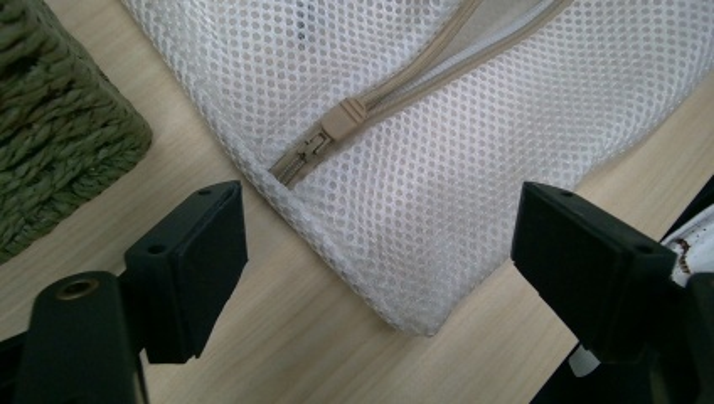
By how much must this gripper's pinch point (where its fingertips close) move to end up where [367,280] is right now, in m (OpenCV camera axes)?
(-0.006, 0.023, 0.006)

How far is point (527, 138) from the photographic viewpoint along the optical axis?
0.469 ft

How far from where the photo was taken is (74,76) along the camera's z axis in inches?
3.22

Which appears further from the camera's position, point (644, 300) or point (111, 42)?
point (111, 42)

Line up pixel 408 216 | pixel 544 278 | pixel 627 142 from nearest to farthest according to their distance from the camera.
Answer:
pixel 544 278
pixel 408 216
pixel 627 142

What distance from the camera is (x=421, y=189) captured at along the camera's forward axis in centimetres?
13.7

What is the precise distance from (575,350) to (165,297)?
16.1 cm

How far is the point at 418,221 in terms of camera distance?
0.130 metres

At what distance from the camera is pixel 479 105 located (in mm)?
149

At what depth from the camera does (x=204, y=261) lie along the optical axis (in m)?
0.076

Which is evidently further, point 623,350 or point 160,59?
point 160,59

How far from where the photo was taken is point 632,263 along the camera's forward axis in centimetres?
6.4

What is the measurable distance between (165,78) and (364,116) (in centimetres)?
7.6

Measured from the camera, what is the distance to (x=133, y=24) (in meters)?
0.137

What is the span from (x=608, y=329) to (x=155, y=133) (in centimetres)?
14.5

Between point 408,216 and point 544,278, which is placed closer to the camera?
point 544,278

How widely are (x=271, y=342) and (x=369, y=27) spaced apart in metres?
0.123

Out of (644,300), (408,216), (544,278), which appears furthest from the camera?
(408,216)

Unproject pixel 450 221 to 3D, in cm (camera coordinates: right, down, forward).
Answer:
(3.3, 0.7, 13.1)

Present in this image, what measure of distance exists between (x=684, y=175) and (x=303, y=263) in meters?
0.174

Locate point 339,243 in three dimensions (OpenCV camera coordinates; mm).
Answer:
(-6, 14, 122)

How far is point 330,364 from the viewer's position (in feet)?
0.421

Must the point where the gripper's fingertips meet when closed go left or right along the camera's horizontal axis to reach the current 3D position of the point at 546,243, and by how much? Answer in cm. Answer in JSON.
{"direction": "right", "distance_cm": 3.4}

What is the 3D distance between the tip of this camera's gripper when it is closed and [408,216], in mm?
21

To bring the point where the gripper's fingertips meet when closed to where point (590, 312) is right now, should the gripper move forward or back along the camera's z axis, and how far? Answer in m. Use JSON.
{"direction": "back", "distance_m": 0.039}

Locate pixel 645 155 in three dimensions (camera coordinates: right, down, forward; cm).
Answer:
(13.0, -2.1, 16.3)

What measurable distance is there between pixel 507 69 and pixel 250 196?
119 millimetres
